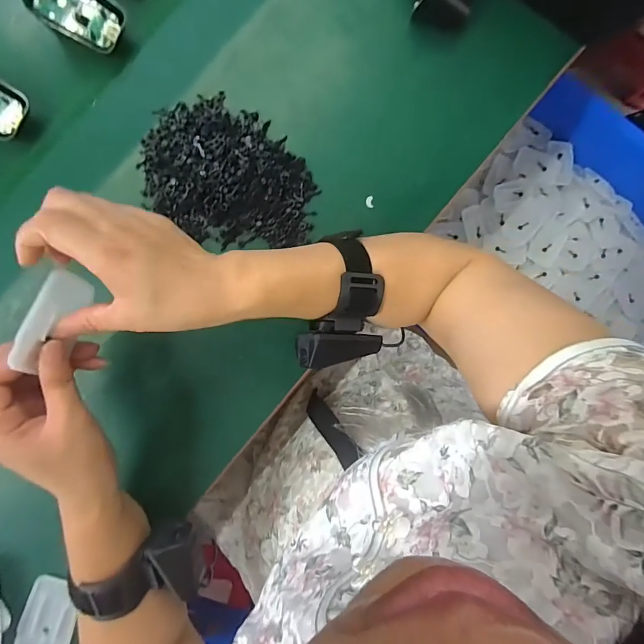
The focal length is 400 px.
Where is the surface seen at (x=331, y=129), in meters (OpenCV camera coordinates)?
(0.007, -0.177, 0.364)

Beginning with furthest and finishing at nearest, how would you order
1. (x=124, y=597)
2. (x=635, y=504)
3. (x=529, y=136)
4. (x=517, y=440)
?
(x=529, y=136), (x=124, y=597), (x=517, y=440), (x=635, y=504)

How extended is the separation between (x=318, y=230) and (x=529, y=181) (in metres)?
0.43

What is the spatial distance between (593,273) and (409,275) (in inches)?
20.20

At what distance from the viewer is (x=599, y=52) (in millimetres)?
1071

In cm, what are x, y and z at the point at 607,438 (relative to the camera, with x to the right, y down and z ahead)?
(11.9, 4.9, 17.5)

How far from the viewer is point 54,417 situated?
0.802 feet

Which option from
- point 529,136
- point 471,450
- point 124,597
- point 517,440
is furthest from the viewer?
point 529,136

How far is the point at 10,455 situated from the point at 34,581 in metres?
0.18

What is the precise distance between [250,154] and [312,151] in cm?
5.6

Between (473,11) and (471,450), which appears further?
(473,11)

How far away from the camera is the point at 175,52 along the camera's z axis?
0.38 metres

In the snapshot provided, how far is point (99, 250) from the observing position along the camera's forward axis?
0.739 ft

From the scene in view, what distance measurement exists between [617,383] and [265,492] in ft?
1.11

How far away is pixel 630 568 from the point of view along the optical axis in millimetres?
145

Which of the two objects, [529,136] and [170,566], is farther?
[529,136]

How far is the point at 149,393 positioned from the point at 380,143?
1.018 feet

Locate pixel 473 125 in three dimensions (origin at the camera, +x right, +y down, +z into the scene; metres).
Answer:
(0.141, -0.184, 0.379)

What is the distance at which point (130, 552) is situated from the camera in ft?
0.95

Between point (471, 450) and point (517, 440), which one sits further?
point (471, 450)

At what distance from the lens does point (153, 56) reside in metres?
0.37

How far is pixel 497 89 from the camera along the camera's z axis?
380 millimetres

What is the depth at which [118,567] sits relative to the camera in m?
0.28
